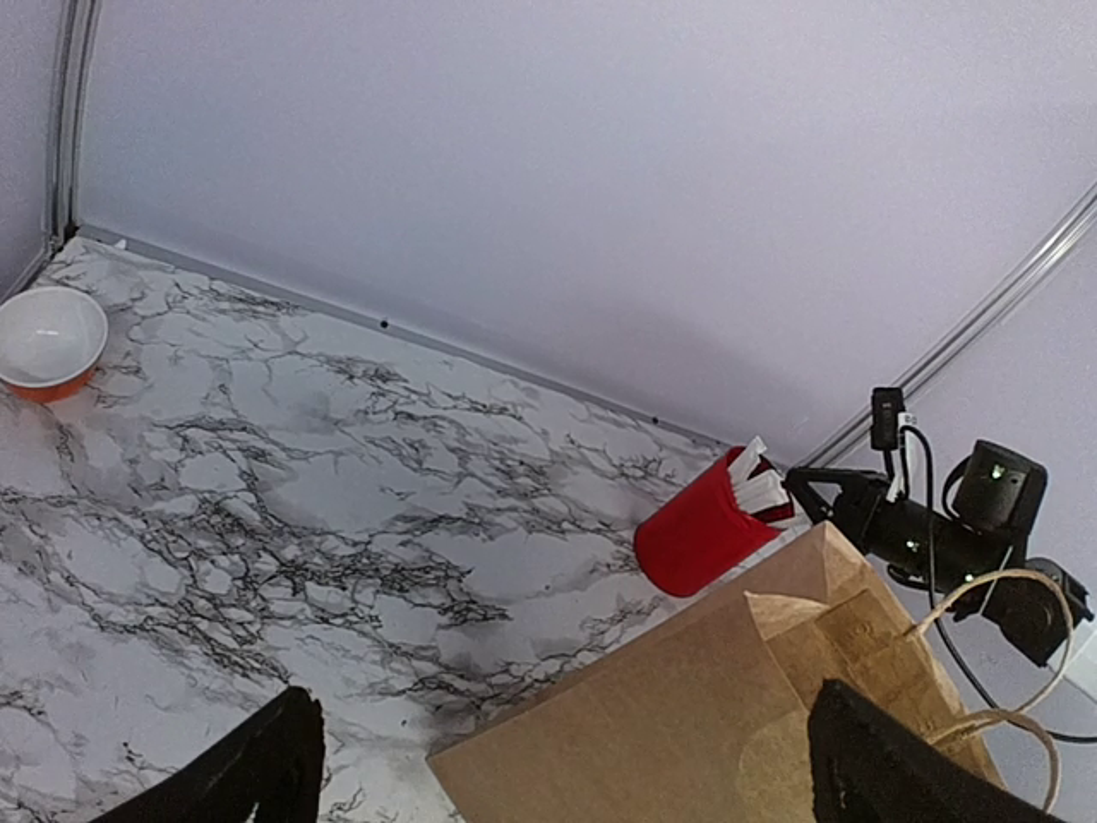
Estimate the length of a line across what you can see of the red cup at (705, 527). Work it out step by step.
Real size: about 9.4 cm
Edges: (680, 493), (733, 565)
Size in pixels = sqrt((733 - 680)^2 + (565 - 493)^2) = 89 px
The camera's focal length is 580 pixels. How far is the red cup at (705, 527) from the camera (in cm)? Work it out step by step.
Depth = focal length * real size / size in pixels = 580 * 9.4 / 89 = 61.3 cm
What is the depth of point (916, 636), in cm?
26.2
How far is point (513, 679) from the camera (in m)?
0.461
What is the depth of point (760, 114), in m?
0.527
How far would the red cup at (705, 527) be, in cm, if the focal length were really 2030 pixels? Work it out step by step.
Depth = focal length * real size / size in pixels = 2030 * 9.4 / 89 = 214.4 cm
